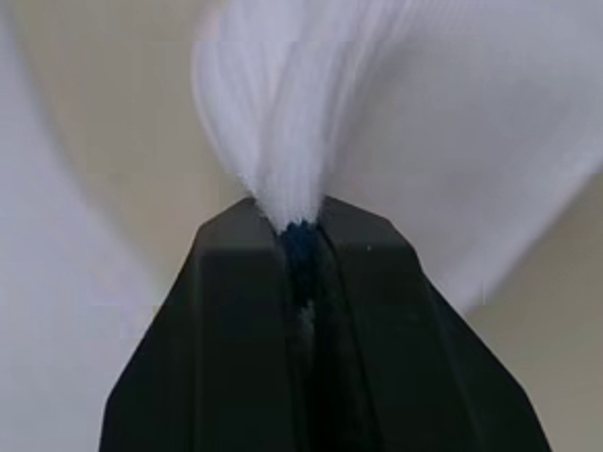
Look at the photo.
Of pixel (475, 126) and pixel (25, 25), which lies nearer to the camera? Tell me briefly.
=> Pixel (475, 126).
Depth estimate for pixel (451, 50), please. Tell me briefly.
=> 11.5 cm.
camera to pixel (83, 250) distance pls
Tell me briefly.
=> Its depth is about 15.2 cm.
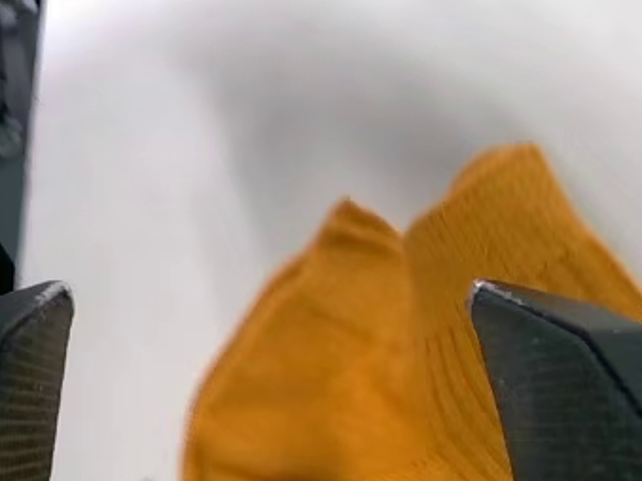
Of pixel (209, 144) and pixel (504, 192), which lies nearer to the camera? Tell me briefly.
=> Pixel (504, 192).
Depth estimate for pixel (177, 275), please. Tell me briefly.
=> 22.6 cm.
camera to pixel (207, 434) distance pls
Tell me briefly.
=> Its depth is about 16.3 cm.
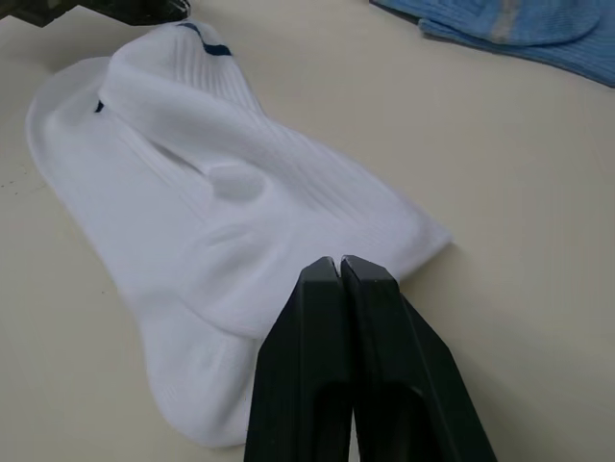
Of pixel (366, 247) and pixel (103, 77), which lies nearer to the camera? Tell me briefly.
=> Pixel (366, 247).
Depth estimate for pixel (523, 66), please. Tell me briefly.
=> 17.0 cm.
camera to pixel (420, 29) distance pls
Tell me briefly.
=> Its depth is about 19.6 cm.
